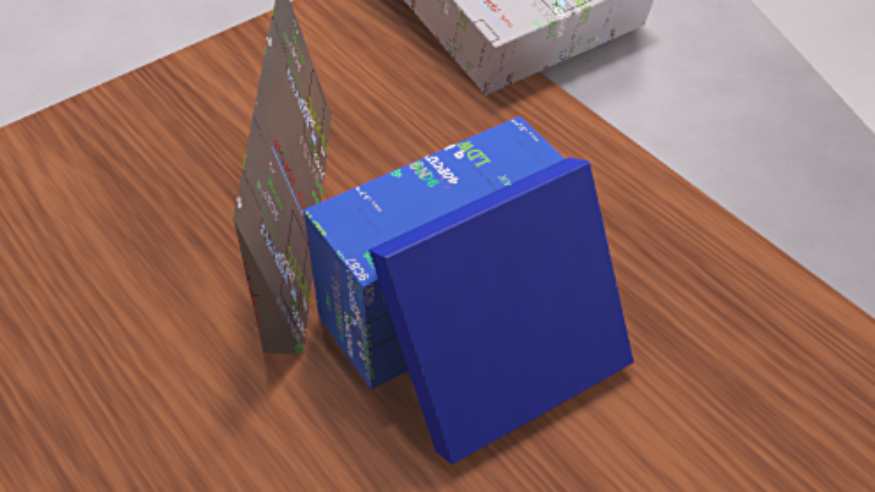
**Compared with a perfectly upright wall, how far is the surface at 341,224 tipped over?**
90 deg

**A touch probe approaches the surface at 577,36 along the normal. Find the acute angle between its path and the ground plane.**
10 deg

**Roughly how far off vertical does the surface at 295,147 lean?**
12 deg

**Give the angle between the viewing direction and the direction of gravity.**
43 deg

